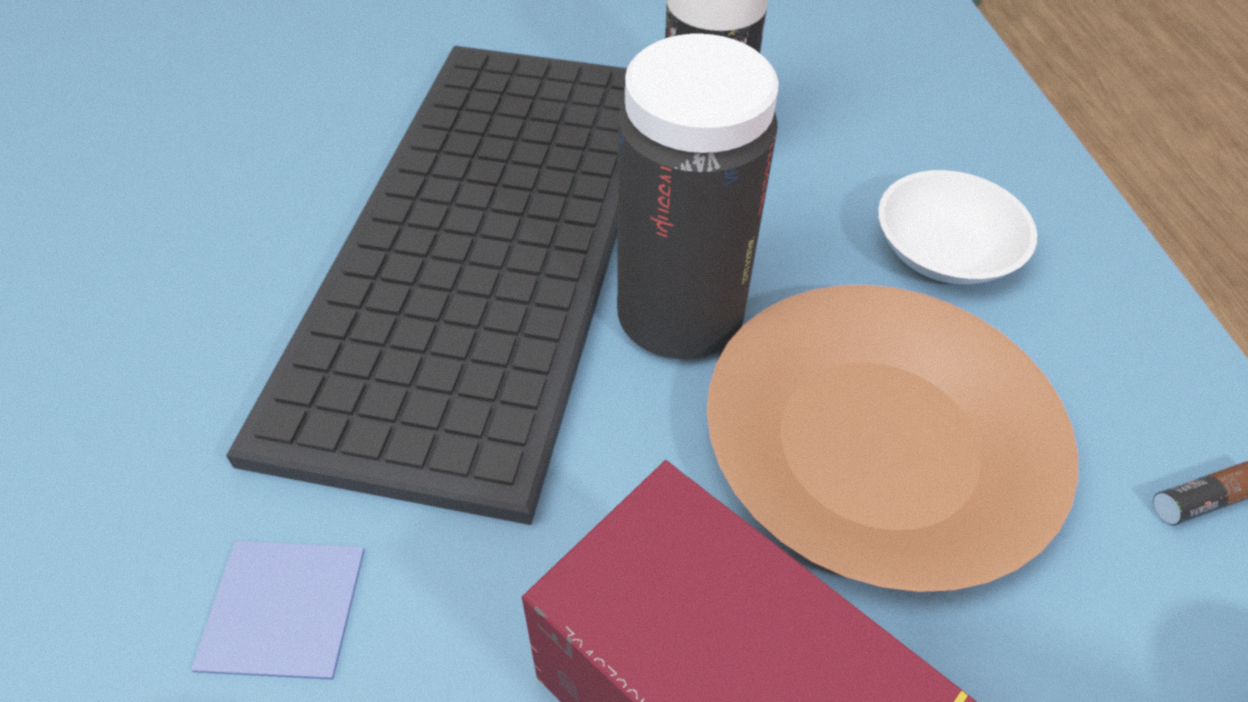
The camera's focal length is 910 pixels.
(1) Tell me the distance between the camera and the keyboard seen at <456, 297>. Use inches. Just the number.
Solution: 16.8
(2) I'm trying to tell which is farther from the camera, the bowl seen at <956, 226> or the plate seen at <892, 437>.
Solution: bowl
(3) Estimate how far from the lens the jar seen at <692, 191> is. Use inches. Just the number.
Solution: 13.4
